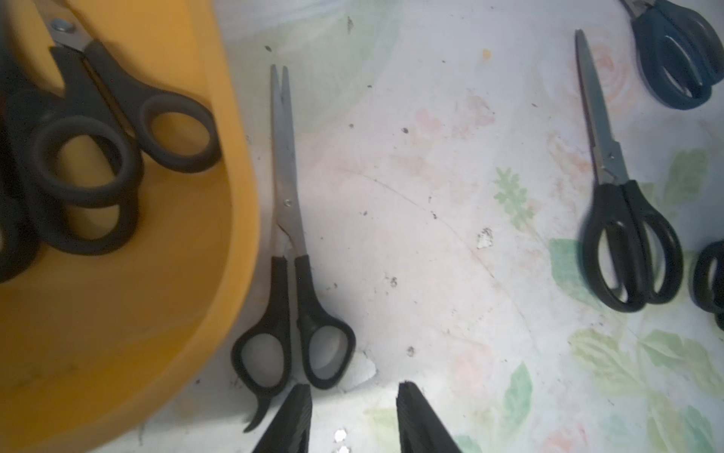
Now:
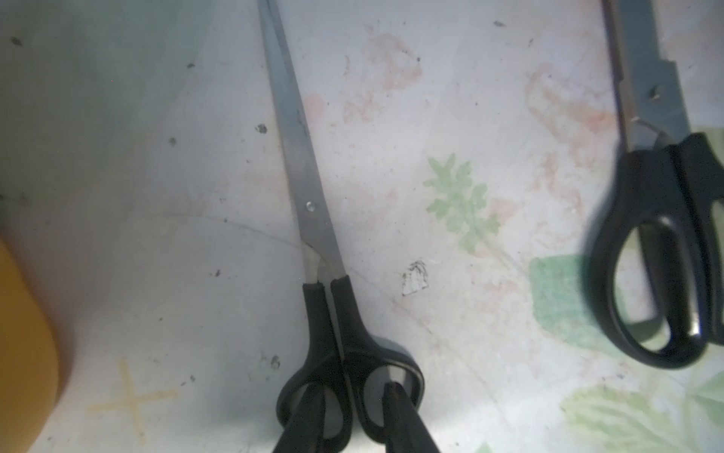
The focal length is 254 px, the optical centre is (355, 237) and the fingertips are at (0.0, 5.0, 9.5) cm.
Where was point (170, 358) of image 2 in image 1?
[323, 268]
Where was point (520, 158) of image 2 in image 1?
[544, 177]
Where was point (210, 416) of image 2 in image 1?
[344, 316]
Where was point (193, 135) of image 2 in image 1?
[364, 125]
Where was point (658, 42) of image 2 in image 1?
[610, 131]
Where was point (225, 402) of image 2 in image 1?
[355, 307]
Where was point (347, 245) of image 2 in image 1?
[447, 210]
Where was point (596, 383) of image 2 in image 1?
[588, 327]
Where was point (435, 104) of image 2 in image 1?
[501, 138]
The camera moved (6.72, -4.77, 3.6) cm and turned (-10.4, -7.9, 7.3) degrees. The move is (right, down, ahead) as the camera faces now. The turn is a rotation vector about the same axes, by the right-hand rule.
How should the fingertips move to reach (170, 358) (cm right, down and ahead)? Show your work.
In image 1: (323, 268)
Lens distortion: small
Without the rotation = (323, 268) rotated by (10.4, 7.9, -7.3) degrees = (359, 223)
Shift in x = 359 - 170 = 189 px
Pixels from centre = 359 - 355 = 4 px
Depth = (focal length * move right - pixels from centre * move ahead) / shift = (254 * 6.72 - 4 * 3.6) / 189 = (1706.88 - 14.4) / 189 = 1692.48 / 189 = 9.0 cm
Right of the camera ≈ -6.6 cm
Down from the camera ≈ 4.0 cm
From the fingertips = (right, down, depth) - fingertips = (-6.6, 4.0, 9.0) - (0.0, 5.0, 9.5) = (-6.6, -1.0, -0.5) cm
Between the fingers? no
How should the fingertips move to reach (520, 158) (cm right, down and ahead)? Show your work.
In image 1: (544, 177)
Lens distortion: small
Without the rotation = (544, 177) rotated by (10.4, 7.9, -7.3) degrees = (609, 82)
Shift in x = 609 - 520 = 89 px
Pixels from centre = 609 - 355 = 254 px
Depth = (focal length * move right - pixels from centre * move ahead) / shift = (254 * 6.72 - 254 * 3.6) / 89 = (1706.88 - 914.4) / 89 = 792.48 / 89 = 8.9 cm
Right of the camera ≈ 5.8 cm
Down from the camera ≈ -2.6 cm
From the fingertips = (right, down, depth) - fingertips = (5.8, -2.6, 8.9) - (0.0, 5.0, 9.5) = (5.8, -7.6, -0.6) cm
Between the fingers? no
